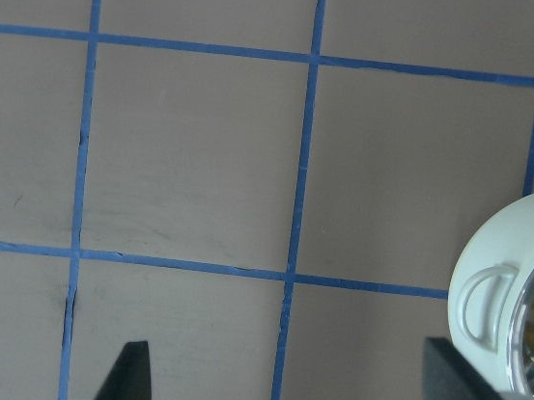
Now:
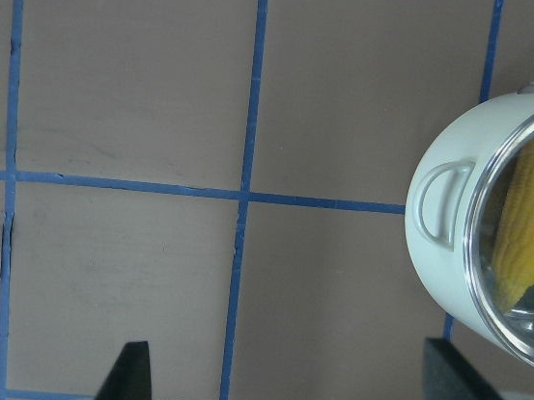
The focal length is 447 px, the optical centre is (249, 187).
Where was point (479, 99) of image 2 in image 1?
[523, 190]
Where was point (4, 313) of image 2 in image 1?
[64, 380]
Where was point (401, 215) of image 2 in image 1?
[444, 300]
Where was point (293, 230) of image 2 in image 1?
[336, 312]
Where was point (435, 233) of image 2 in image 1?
[477, 335]
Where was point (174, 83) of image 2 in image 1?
[226, 171]
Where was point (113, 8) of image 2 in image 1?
[172, 103]
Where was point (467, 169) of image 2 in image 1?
[511, 275]
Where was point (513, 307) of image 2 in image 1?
out of view
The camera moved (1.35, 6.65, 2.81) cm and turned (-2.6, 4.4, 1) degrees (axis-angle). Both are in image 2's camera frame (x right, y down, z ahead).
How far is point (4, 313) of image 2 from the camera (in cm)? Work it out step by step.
Same point in image 1: (64, 380)
Lens distortion: small
Corrected for the turn = (64, 380) rotated by (2.6, -4.4, -1) degrees = (30, 366)
Parallax in y = 366 - 313 = 53 px
Pixels from centre = 366 - 187 = 179 px
Depth = (focal length * move down - pixels from centre * move ahead) / parallax = (447 * 6.65 - 179 * 2.81) / 53 = (2972.55 - 502.99) / 53 = 2469.56 / 53 = 46.6 cm
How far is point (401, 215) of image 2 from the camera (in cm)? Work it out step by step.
Same point in image 1: (444, 300)
Lens distortion: small
Corrected for the turn = (444, 300) rotated by (2.6, -4.4, -1) degrees = (404, 273)
Parallax in y = 273 - 215 = 58 px
Pixels from centre = 273 - 187 = 86 px
Depth = (focal length * move down - pixels from centre * move ahead) / parallax = (447 * 6.65 - 86 * 2.81) / 58 = (2972.55 - 241.66) / 58 = 2730.89 / 58 = 47.1 cm
